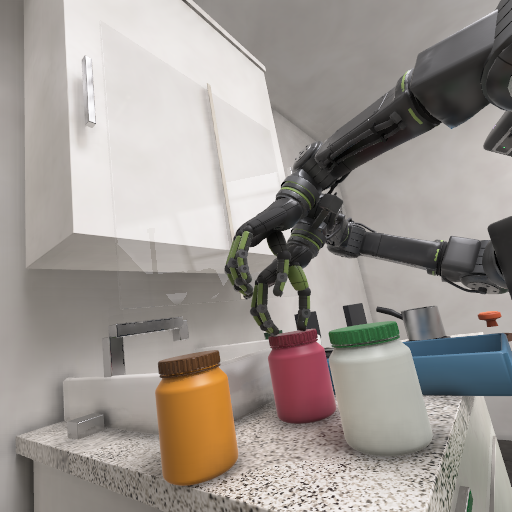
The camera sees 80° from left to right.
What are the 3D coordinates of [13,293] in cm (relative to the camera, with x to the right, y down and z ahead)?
(-60.0, 9.3, 75.5)

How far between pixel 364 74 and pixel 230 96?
1353 millimetres

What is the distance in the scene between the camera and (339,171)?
45.1 cm

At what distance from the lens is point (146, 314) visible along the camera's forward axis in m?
1.01

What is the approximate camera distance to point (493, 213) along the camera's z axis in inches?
84.82

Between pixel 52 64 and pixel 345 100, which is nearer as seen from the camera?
pixel 52 64

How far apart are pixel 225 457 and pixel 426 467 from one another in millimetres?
203

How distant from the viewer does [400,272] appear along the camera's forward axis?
8.233ft

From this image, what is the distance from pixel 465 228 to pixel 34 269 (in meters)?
2.58

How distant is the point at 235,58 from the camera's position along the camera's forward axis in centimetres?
124.5

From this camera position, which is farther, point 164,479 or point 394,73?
point 394,73

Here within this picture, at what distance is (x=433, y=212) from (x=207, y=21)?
2.07 meters

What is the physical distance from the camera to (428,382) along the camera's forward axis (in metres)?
0.48

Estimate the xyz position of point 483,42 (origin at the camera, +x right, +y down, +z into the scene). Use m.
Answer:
(0.197, -0.185, 0.264)

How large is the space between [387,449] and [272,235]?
1.009 ft

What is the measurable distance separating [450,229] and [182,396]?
253.4 cm

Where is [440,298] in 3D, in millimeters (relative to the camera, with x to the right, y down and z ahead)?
(1403, 323, 2322)

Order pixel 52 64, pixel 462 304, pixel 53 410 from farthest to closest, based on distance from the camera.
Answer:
pixel 462 304 > pixel 53 410 > pixel 52 64

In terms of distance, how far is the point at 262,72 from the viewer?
1.41 m

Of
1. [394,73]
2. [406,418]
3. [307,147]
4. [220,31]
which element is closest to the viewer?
[406,418]

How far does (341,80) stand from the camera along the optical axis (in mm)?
2045

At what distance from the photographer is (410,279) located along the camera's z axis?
2.46 meters

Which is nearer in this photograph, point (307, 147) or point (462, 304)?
point (307, 147)
